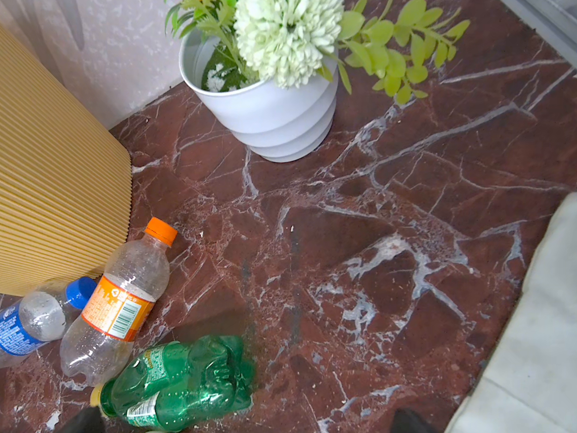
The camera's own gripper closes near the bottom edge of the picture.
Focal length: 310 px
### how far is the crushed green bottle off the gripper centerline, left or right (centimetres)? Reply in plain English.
4.2 centimetres left, more or less.

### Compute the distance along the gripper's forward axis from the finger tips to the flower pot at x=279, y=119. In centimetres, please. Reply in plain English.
20.4 centimetres forward.

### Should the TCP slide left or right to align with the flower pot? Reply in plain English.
The flower pot? right.

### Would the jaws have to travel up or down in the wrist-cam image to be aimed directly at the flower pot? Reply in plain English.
Move up in the image.

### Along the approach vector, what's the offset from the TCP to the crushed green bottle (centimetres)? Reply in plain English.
I'd say 10.7 centimetres.

